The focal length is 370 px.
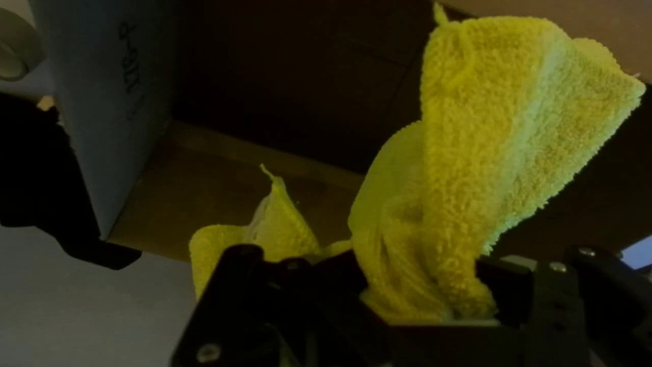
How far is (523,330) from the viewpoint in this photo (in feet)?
0.275

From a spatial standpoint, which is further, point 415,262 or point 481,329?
point 415,262

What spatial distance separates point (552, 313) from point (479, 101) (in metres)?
0.068

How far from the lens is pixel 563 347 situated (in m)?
0.077

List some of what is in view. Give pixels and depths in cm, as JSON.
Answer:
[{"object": "towel", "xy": [478, 102], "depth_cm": 12.5}]

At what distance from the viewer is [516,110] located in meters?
0.122

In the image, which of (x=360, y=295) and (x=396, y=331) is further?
(x=360, y=295)

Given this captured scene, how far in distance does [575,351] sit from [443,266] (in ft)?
0.151

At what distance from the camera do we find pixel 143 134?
40.2 centimetres

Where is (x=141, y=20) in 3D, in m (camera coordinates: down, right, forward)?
(-0.134, -0.150, 0.303)

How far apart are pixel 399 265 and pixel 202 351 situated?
65 mm

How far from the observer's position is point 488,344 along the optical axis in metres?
0.084

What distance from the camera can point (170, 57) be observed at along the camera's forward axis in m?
0.398

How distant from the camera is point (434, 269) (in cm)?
11.9

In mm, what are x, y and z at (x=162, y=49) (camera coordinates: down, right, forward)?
(-133, -161, 365)

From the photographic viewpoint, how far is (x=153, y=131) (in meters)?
0.426

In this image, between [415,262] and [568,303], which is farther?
[415,262]
